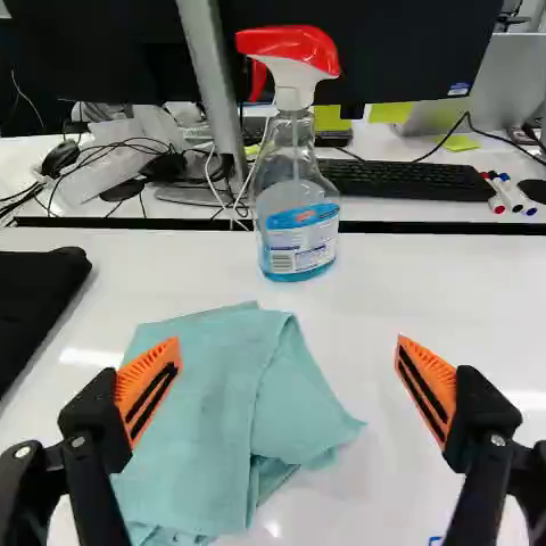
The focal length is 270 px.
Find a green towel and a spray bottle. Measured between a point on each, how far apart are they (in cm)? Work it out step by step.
Green towel: at (249, 412), depth ≈ 24.6 cm
Spray bottle: at (295, 199), depth ≈ 29.9 cm
Difference across the image ≈ 21.4 cm
Depth difference = 29.9 − 24.6 = 5.3 cm
Distance = √(difference across the image² + depth difference²) = √(21.4² + 5.3²) = 22.0 cm
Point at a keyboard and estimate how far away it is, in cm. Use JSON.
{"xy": [363, 179], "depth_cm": 50.2}
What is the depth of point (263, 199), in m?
0.307
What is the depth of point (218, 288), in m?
0.388
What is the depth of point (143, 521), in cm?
20.1
